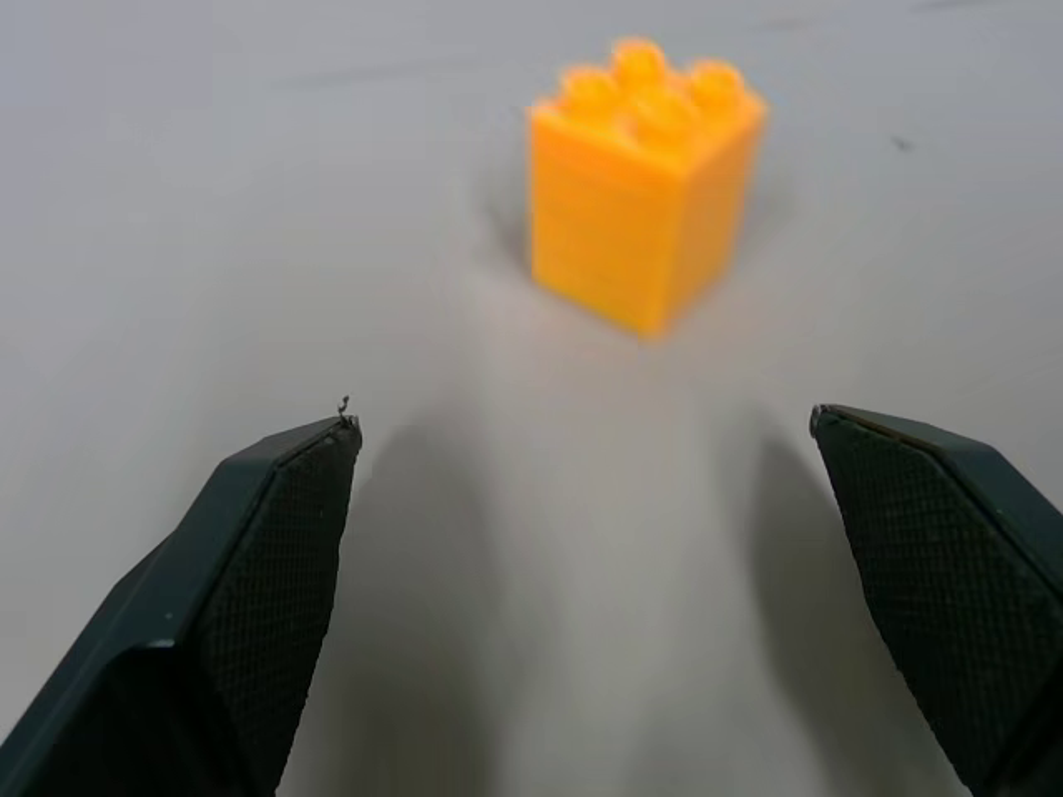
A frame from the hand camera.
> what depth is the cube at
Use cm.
10.1
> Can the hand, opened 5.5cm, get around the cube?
yes
